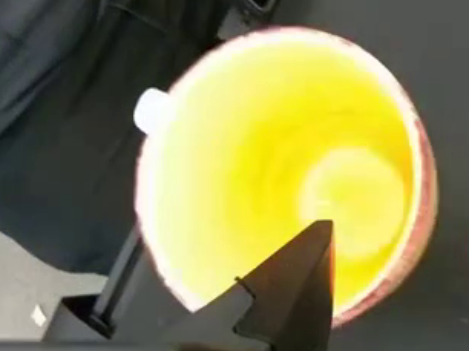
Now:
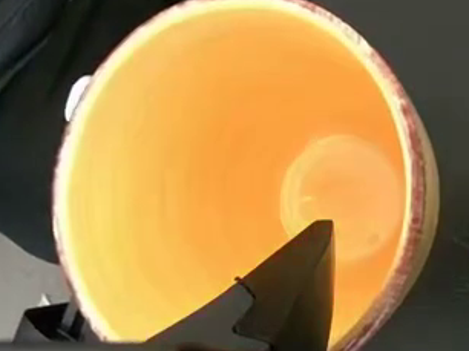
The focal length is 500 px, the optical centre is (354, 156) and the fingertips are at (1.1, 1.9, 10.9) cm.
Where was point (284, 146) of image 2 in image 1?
[308, 154]
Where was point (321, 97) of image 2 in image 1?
[345, 111]
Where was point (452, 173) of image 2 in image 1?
[449, 181]
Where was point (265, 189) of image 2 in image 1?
[285, 193]
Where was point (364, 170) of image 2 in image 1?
[373, 177]
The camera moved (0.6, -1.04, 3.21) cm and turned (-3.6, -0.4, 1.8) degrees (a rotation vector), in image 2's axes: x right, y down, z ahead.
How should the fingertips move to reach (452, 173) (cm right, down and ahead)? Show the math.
Match in image 1: (449, 181)
Lens distortion: small
Corrected for the turn = (449, 181) rotated by (3.6, 0.4, -1.8) degrees = (453, 147)
Parallax in y = 147 - 173 = -26 px
Pixels from centre = 147 - 156 = -9 px
Depth = (focal length × move down - pixels from centre × move ahead) / parallax = (500 × (-1.04) - (-9) × 3.21) / (-26) = (-520 - (-28.89)) / (-26) = -491.11 / (-26) = 18.9 cm
Right of the camera = (x - centre x) × depth / focal length = (452 - 354) × 18.9 / 500 = 3.7 cm
Down from the camera = (y - centre y) × depth / focal length = (173 - 156) × 18.9 / 500 = 0.6 cm
From the fingertips = (right, down, depth) - fingertips = (3.7, 0.6, 18.9) - (1.1, 1.9, 10.9) = (2.6, -1.3, 8.0) cm
If I closed now, would that point be between the fingertips? no
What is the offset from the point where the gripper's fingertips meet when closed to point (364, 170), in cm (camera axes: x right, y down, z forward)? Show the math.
Match in image 1: (373, 177)
Lens distortion: small
Corrected for the turn = (373, 177) rotated by (3.6, 0.4, -1.8) degrees = (377, 145)
Parallax in y = 145 - 170 = -25 px
Pixels from centre = 145 - 156 = -11 px
Depth = (focal length × move down - pixels from centre × move ahead) / parallax = (500 × (-1.04) - (-11) × 3.21) / (-25) = (-520 - (-35.31)) / (-25) = -484.69 / (-25) = 19.4 cm
Right of the camera = (x - centre x) × depth / focal length = (364 - 354) × 19.4 / 500 = 0.4 cm
Down from the camera = (y - centre y) × depth / focal length = (170 - 156) × 19.4 / 500 = 0.5 cm
From the fingertips = (right, down, depth) - fingertips = (0.4, 0.5, 19.4) - (1.1, 1.9, 10.9) = (-0.7, -1.4, 8.5) cm
If I closed now, would that point be between the fingertips? no
